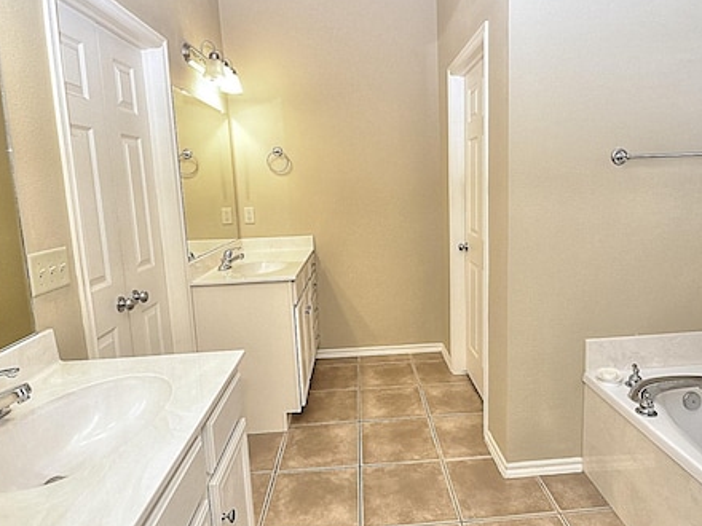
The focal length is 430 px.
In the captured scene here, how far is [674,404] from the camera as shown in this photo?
5.68 feet

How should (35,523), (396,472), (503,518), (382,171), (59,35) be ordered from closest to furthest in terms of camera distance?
(35,523), (59,35), (503,518), (396,472), (382,171)

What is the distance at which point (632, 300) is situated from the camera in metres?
1.80

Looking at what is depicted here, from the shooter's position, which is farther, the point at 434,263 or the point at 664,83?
the point at 434,263

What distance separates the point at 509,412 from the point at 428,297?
1545 millimetres

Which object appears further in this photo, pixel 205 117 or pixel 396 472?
pixel 205 117

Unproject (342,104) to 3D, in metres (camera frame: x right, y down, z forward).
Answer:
(-0.05, -1.18, 3.14)

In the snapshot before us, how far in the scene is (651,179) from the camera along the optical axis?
1.70 m

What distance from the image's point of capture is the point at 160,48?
2.12 meters

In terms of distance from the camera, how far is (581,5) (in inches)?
62.1

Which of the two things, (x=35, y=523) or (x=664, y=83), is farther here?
(x=664, y=83)

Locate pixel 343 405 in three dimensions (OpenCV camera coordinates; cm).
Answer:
(-3, 89, 274)

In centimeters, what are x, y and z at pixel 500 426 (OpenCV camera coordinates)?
(72, 77, 202)

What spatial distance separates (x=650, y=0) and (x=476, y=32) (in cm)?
73

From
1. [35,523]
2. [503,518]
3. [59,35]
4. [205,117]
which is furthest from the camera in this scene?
[205,117]

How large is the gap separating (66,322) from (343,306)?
2150 millimetres

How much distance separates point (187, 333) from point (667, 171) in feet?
7.99

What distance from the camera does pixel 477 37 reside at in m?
1.98

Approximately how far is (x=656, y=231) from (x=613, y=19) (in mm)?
896

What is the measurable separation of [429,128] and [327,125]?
77 centimetres

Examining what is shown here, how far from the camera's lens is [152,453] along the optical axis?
2.82ft

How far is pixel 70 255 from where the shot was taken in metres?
1.46

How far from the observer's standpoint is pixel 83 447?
1.13m
